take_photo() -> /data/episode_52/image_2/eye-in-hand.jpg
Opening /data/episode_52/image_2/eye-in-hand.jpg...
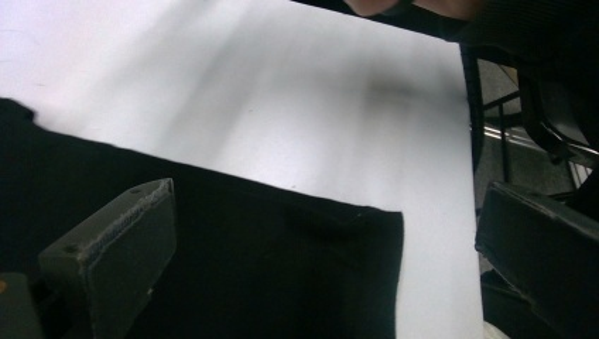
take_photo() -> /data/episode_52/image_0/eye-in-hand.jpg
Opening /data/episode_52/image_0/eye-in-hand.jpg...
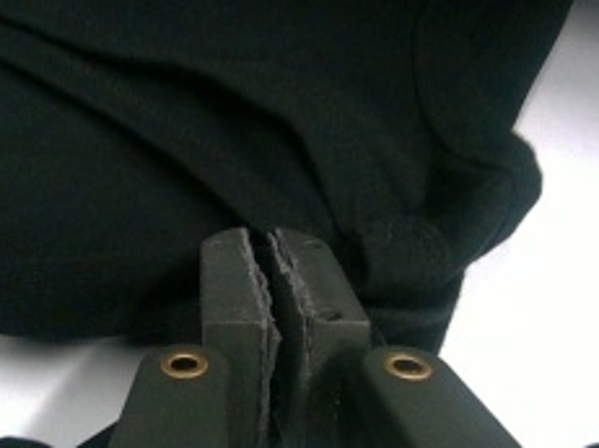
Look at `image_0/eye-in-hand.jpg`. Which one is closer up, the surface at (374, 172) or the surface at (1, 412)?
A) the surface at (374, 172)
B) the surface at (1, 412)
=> B) the surface at (1, 412)
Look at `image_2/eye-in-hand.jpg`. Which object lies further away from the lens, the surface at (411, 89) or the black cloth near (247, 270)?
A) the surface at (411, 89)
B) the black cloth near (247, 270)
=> A) the surface at (411, 89)
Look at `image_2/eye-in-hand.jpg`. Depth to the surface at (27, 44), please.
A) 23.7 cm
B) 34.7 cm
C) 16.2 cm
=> A) 23.7 cm
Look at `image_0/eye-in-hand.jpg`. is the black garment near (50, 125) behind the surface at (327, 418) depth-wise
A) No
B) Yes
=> B) Yes
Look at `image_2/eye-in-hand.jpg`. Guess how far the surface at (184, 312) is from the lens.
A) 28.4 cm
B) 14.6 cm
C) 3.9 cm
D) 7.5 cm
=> B) 14.6 cm
